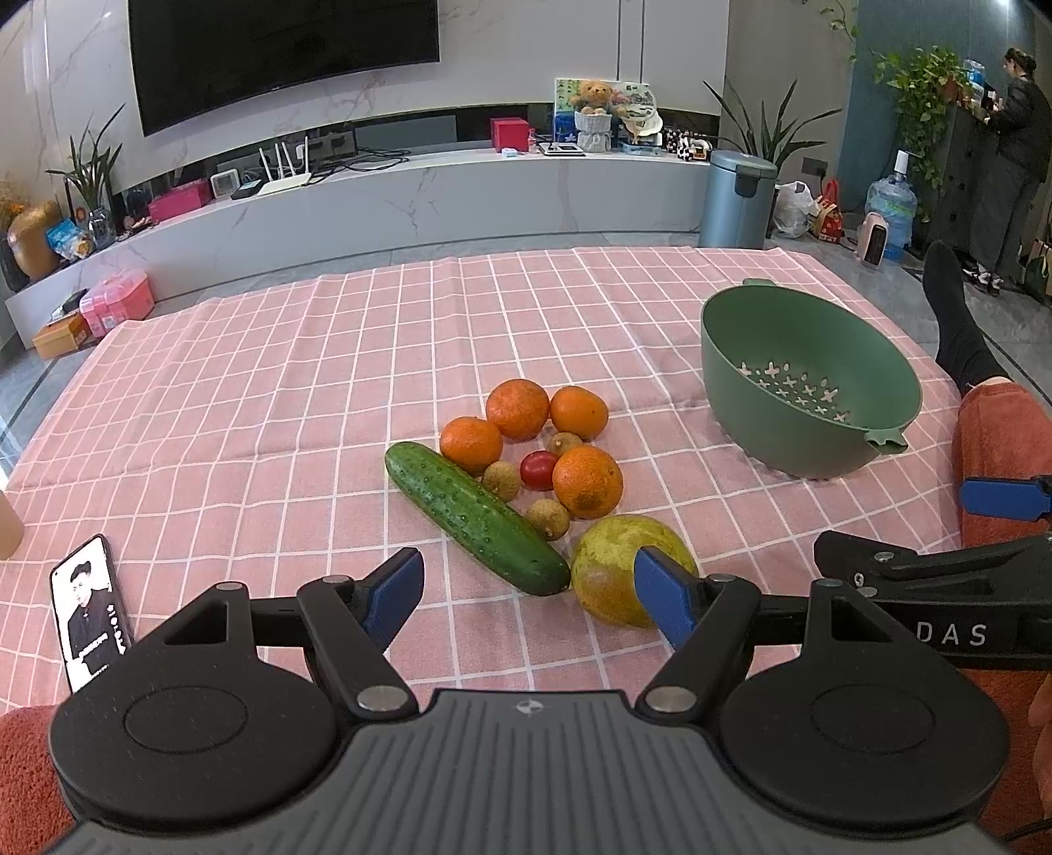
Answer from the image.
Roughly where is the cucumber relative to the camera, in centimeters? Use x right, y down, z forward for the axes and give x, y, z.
[-3.1, 4.8, 28.2]
